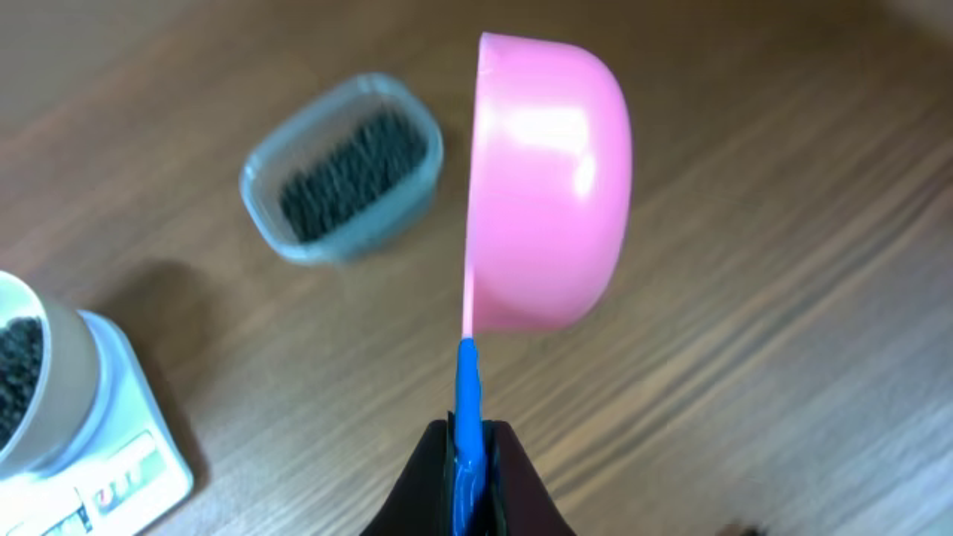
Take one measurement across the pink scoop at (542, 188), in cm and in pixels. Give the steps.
True size ≈ 3.2 cm
Edges: (471, 184), (628, 194)
Apparent size = √((628 − 471)² + (194 − 184)²) = 157 px
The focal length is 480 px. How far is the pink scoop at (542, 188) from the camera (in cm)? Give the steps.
Distance from the camera = focal length × true size ÷ apparent size = 480 × 3.2 ÷ 157 = 9.8 cm
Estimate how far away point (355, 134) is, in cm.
42.8
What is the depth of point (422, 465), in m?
0.071
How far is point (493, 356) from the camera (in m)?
0.392
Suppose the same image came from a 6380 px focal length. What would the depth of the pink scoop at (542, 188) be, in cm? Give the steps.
Distance from the camera = focal length × true size ÷ apparent size = 6380 × 3.2 ÷ 157 = 130.0 cm
